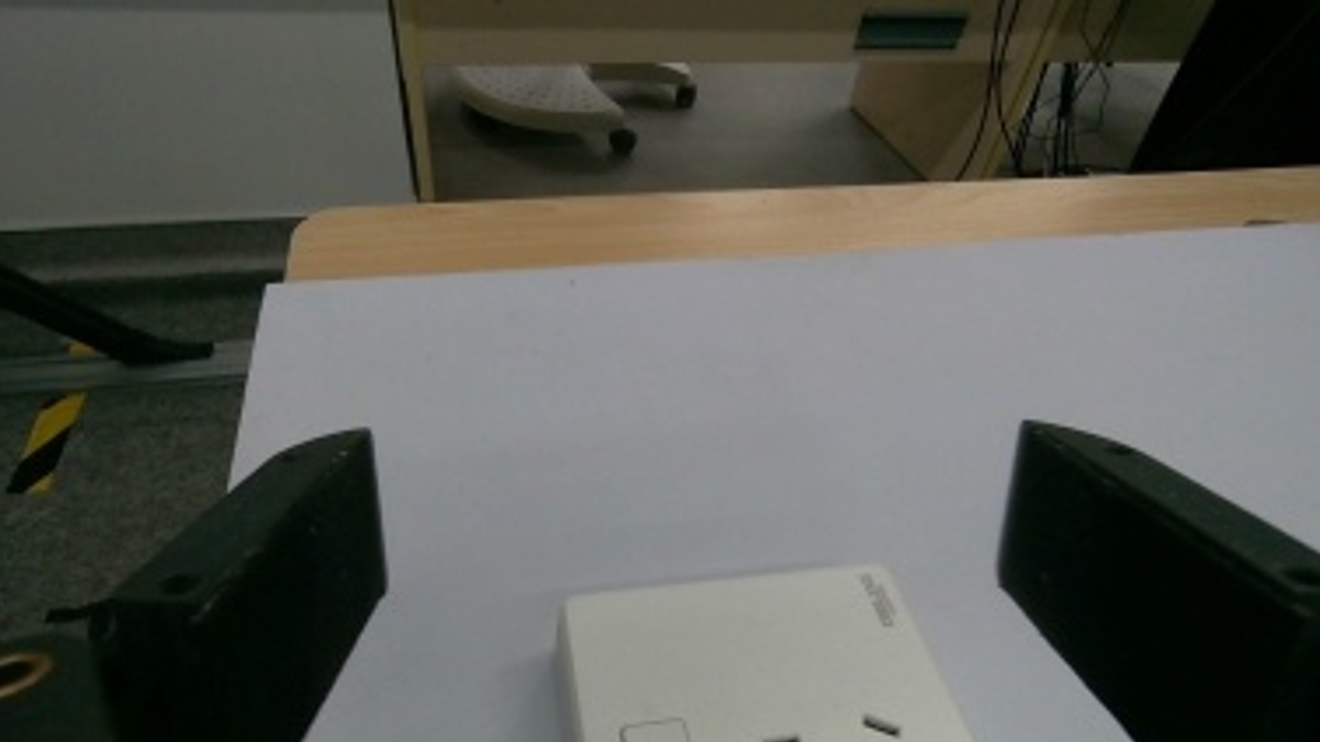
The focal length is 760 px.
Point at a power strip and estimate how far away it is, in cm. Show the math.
Location: (768, 726)
Edges: (568, 703), (950, 703)
Span in pixels = 950 − 568 = 382 px
True span ≈ 8.6 cm
Depth = focal length × true span / span in pixels = 760 × 8.6 / 382 = 17.1 cm
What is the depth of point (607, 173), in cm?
167.6
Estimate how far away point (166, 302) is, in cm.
127.1
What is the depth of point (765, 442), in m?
0.26
